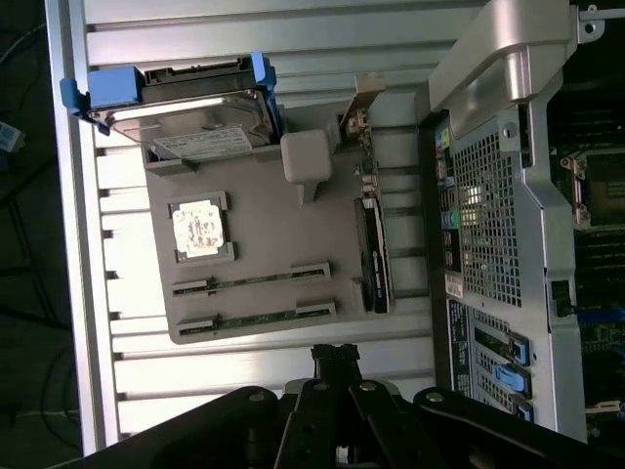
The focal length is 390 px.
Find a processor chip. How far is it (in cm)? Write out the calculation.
Position in the image: (198, 230)
Endpoints: (194, 201), (202, 255)
Size in the image = √((202 - 194)² + (255 - 201)²) = 55 px
Real size ≈ 5.0 cm
Distance from the camera = focal length × real size / size in the image = 390 × 5.0 / 55 = 35.5 cm
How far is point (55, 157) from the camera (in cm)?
118.2
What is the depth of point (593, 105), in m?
0.352
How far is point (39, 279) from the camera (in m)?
1.166
